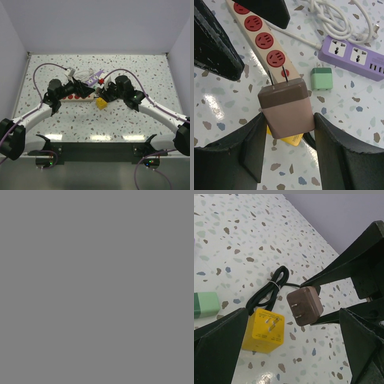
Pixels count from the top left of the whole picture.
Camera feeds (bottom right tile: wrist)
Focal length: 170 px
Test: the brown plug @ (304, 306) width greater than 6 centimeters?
No
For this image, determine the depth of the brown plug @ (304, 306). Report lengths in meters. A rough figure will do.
0.19 meters, roughly.
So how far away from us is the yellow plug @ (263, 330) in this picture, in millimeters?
Around 287 millimeters.
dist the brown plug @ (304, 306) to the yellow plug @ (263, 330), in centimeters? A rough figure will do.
Approximately 14 centimeters.
